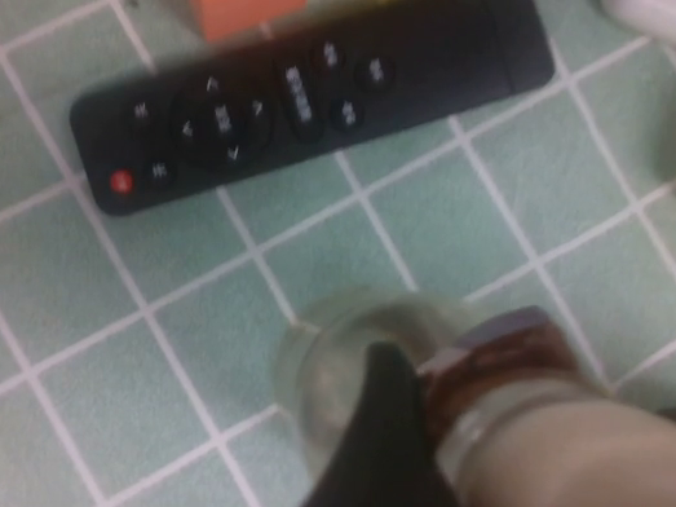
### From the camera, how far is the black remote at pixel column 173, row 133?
I'd estimate 25.2 centimetres.

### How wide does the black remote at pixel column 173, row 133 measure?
Maybe 4.0 centimetres.

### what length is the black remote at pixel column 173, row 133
Roughly 16.0 centimetres at its longest.

